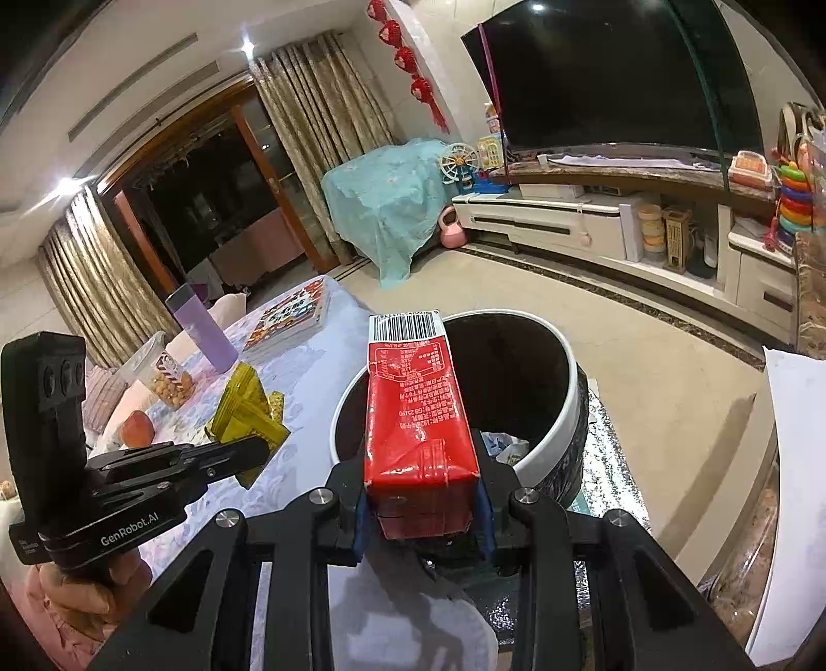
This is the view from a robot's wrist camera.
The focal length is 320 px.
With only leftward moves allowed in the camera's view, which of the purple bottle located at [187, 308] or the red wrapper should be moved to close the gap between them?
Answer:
The red wrapper.
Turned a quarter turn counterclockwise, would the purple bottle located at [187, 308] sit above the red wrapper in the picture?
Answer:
No.
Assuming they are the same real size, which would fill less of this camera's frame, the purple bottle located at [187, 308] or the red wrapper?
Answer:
The purple bottle.
